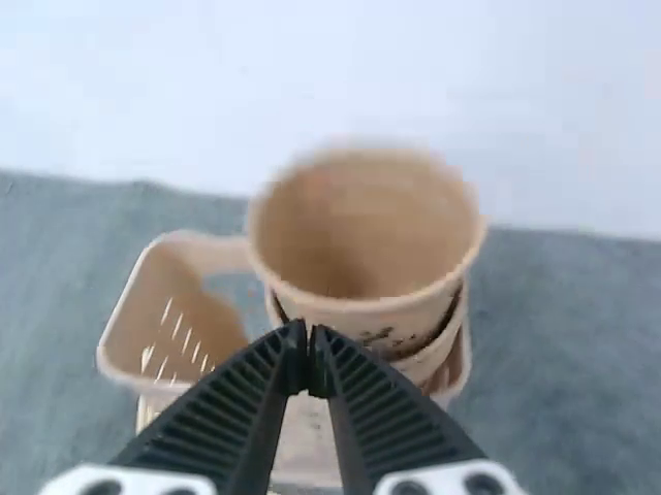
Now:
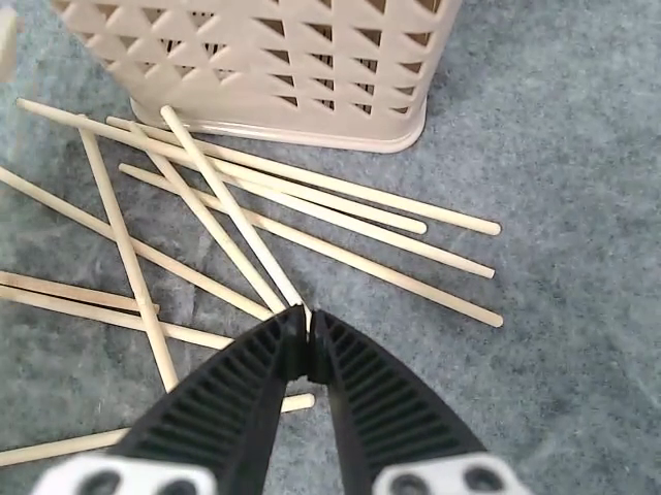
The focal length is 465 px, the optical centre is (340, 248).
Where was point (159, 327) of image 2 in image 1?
out of view
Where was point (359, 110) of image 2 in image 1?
hidden
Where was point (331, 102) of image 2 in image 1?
hidden
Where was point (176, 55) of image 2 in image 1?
hidden
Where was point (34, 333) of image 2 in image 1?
out of view
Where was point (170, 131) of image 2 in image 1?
hidden
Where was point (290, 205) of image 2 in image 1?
out of view
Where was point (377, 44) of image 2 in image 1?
hidden
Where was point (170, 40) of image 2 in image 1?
hidden
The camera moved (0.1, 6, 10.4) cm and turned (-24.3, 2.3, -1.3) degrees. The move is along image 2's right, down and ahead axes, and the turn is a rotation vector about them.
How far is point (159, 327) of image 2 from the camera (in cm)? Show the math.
In image 1: out of view, so can't triangulate
Estimated depth ≈ 20.1 cm
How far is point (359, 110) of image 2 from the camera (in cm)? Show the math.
In image 1: hidden, so can't triangulate
Estimated depth ≈ 19.6 cm
